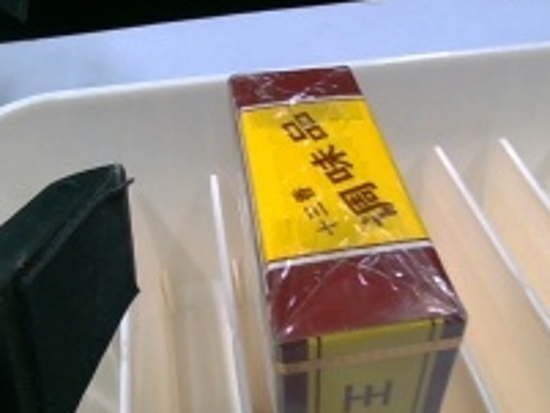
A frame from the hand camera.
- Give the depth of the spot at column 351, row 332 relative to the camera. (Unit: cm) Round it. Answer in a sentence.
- The photo places the spot at column 351, row 332 at a depth of 7 cm.
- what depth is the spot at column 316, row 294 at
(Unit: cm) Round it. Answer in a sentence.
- In camera coordinates, the spot at column 316, row 294 has a depth of 7 cm.
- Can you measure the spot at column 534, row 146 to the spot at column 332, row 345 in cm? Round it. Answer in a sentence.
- Measured in 3D, the distance from the spot at column 534, row 146 to the spot at column 332, row 345 is 17 cm.
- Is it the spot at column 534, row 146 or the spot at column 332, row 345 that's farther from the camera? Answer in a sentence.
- Between the spot at column 534, row 146 and the spot at column 332, row 345, the one lying at greater depth is the spot at column 534, row 146.
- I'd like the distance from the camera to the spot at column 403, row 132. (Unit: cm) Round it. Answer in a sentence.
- The camera depth at the spot at column 403, row 132 is 20 cm.
